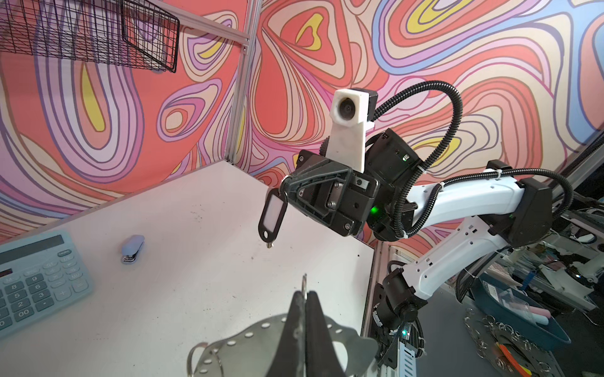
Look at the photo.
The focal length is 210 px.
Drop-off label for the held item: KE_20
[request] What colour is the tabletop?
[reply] The tabletop is white.
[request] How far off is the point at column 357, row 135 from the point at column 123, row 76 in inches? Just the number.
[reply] 23.1
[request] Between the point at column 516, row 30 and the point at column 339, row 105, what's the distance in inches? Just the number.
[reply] 23.6
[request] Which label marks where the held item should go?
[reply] The held item should go to KE_20.
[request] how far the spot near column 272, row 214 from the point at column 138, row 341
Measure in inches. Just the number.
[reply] 15.2
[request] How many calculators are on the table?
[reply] There is one calculator on the table.
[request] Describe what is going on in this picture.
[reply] A robot arm with a camera mounted on it holds a small dark-edged object over a table, with a calculator and a small blue item lying nearby and a brightly swirled pattern behind.
